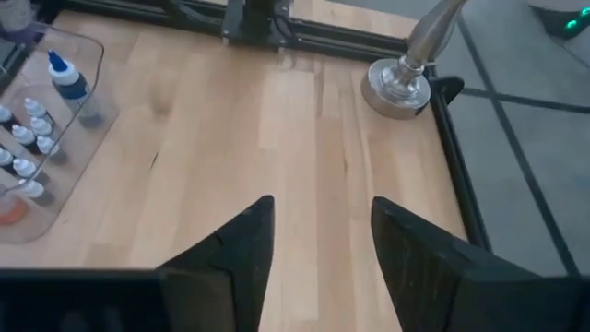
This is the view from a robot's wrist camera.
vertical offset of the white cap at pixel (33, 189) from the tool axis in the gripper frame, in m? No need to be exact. The gripper should go 0.09 m down.
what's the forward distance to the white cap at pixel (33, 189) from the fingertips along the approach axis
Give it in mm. Estimated 216 mm.
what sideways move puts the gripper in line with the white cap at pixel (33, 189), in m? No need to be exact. 0.31 m to the left, more or less.
